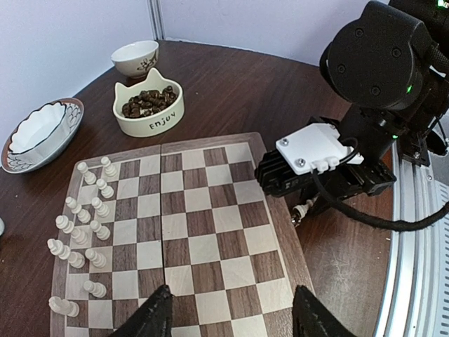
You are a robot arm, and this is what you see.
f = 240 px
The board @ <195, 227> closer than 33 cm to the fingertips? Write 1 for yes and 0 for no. 1
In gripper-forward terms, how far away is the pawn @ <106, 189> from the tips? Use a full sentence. Measured along the approach axis, the fingertips are short of the pawn @ <106, 189> by 17.2 cm.
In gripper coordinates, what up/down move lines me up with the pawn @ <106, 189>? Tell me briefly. Shift 4.0 cm down.
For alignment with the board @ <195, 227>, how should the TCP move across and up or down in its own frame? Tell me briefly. Move the gripper 4.1 cm left and 6.7 cm down.
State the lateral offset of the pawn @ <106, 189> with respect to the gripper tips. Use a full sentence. The side-to-side move that centers the gripper on the pawn @ <106, 189> is 15.8 cm left.
